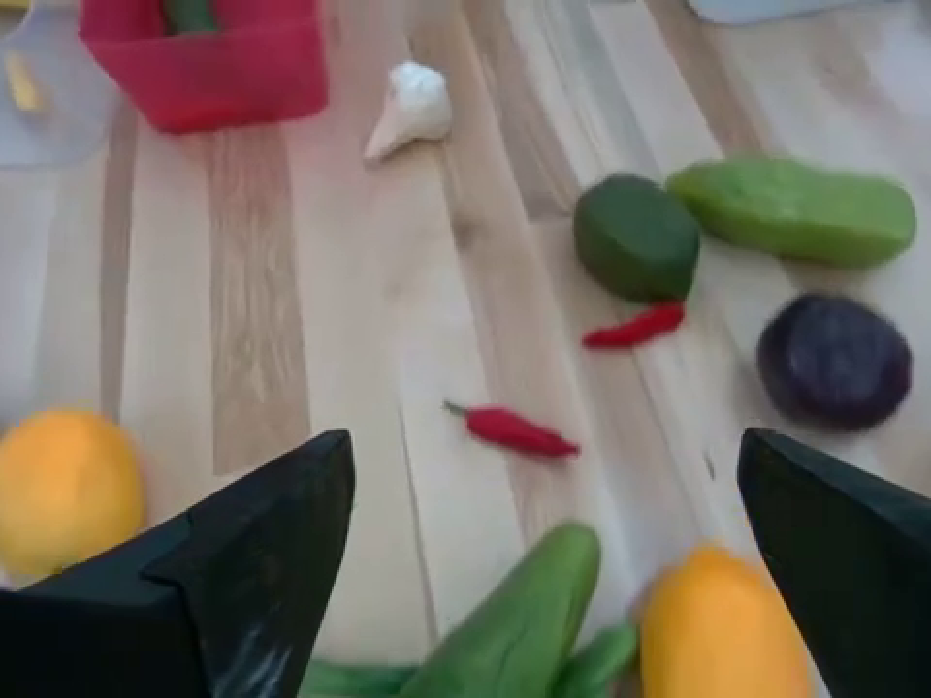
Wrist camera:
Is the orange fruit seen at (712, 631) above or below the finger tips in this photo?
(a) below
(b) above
a
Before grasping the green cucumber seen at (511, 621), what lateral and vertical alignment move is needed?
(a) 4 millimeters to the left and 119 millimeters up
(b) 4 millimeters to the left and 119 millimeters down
b
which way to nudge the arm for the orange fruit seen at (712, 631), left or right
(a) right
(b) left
a
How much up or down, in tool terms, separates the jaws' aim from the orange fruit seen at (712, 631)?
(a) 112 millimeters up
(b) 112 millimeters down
b
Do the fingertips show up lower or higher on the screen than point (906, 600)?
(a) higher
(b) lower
a
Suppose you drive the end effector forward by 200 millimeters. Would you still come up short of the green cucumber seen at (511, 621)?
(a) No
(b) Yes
a
